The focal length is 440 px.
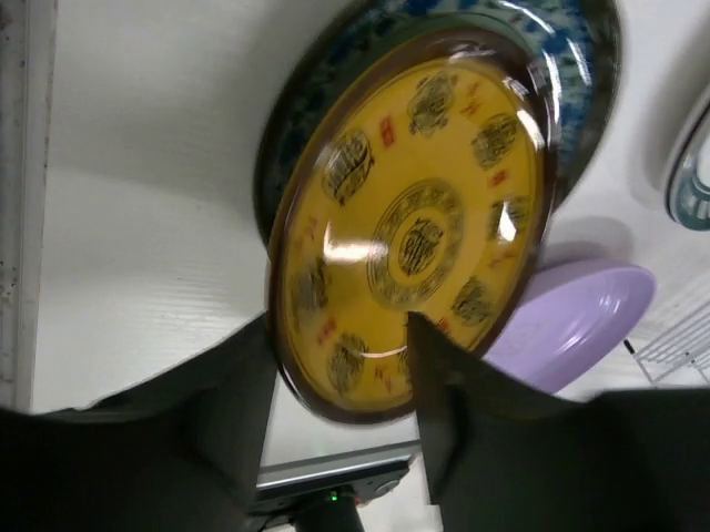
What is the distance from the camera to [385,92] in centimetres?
12.6

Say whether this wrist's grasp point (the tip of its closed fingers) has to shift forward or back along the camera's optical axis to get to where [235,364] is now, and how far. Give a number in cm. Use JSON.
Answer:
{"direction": "back", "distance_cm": 5.4}

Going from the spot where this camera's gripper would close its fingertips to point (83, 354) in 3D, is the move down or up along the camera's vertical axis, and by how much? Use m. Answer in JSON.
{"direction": "down", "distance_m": 0.019}

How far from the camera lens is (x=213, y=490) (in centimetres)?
7.7

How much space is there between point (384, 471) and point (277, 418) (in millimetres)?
221

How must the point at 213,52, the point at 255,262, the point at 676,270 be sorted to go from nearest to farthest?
the point at 213,52
the point at 255,262
the point at 676,270

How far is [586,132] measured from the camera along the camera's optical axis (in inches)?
6.99

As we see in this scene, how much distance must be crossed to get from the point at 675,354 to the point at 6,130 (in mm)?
719

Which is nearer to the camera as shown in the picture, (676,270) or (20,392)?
(20,392)

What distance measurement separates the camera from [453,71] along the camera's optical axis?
0.13 meters

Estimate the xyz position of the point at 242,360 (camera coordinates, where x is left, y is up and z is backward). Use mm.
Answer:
(26, -20, -98)

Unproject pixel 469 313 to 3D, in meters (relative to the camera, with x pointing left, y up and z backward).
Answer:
(-0.049, -0.018, -0.192)

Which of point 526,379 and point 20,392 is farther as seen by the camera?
point 526,379

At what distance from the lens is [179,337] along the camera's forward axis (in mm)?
200

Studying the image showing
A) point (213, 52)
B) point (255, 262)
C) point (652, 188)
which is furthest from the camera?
point (652, 188)

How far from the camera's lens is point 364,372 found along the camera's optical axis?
164 millimetres

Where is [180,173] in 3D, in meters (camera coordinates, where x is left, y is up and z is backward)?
(0.059, 0.033, -0.144)

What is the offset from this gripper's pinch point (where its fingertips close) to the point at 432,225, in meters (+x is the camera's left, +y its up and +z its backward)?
(-0.034, 0.034, -0.018)

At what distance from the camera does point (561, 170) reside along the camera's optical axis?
0.19 metres

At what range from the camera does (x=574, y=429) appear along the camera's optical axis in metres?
0.04

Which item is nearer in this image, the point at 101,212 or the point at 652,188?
the point at 101,212

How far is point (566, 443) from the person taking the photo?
0.125ft

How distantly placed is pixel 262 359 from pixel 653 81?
208 millimetres

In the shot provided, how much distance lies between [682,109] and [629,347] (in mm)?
331

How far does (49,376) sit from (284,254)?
142 mm

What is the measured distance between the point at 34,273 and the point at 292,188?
0.349 feet

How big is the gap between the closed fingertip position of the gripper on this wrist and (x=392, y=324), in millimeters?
30
